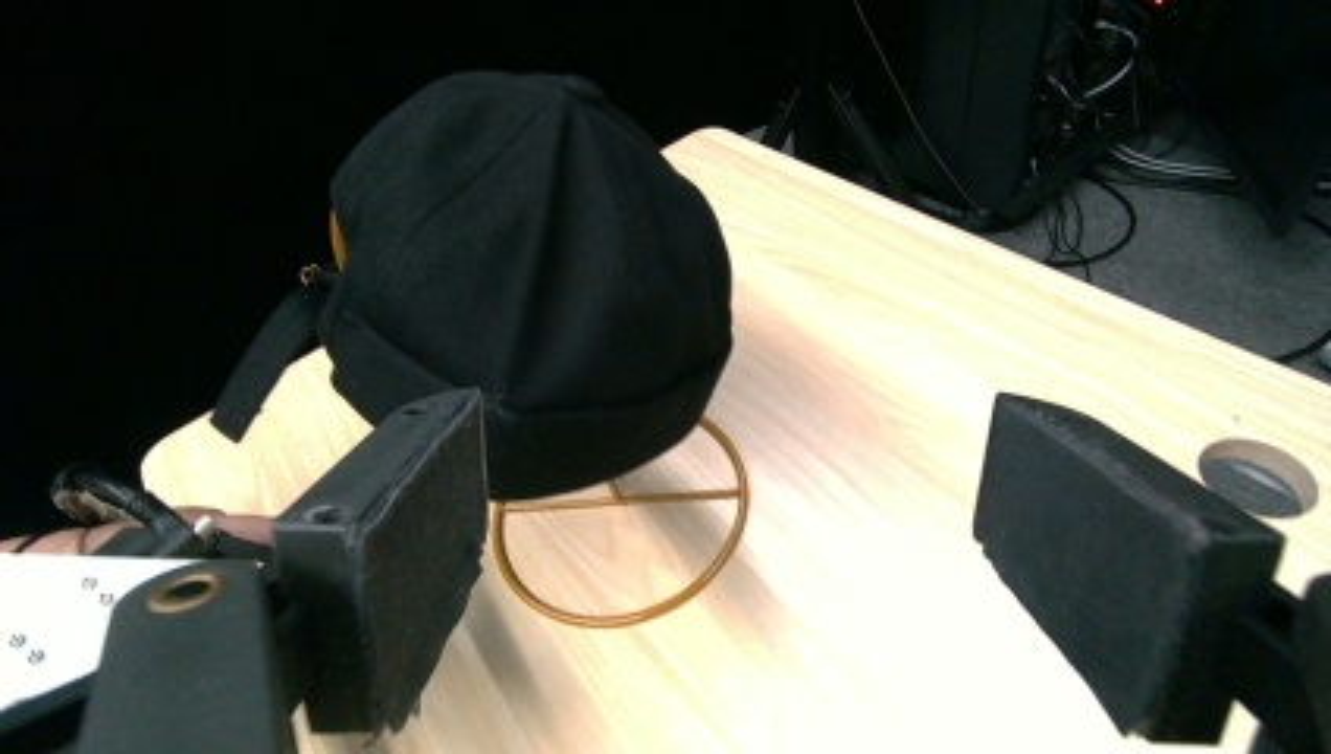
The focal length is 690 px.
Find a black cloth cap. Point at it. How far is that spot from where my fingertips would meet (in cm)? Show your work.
Where the fingertips would meet: pixel (718, 416), depth ≈ 11.2 cm
Black cloth cap: pixel (535, 287), depth ≈ 21.5 cm
Ahead = object depth - fingertip depth = 21.5 - 11.2 = 10.3 cm
Right of the fingertips ≈ -4.9 cm
Down from the fingertips ≈ -3.5 cm
Straight-line distance = √(ahead² + right² + down²) = √(10.3² + (-4.9)² + (-3.5)²) = 11.9 cm
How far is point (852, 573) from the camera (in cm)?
36.3
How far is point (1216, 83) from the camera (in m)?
1.394
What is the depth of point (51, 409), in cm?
103.2
